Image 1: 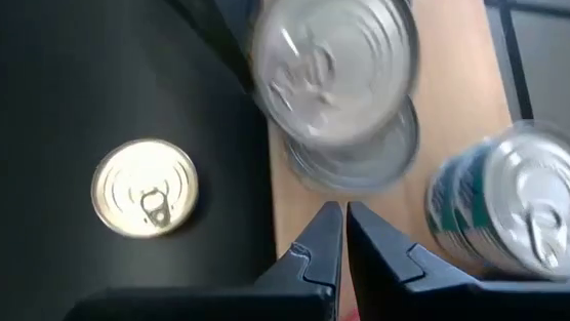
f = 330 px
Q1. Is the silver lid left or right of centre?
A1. left

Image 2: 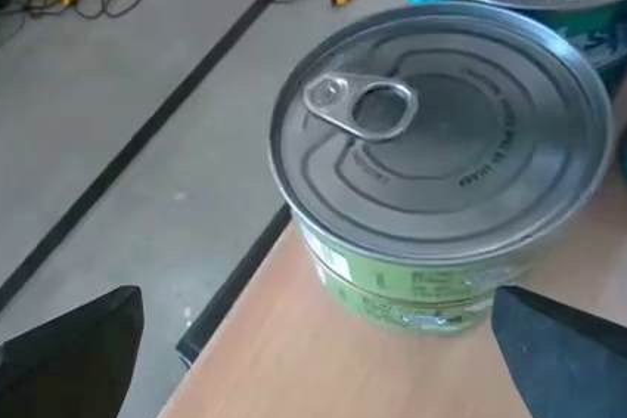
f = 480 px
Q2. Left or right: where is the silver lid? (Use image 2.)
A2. right

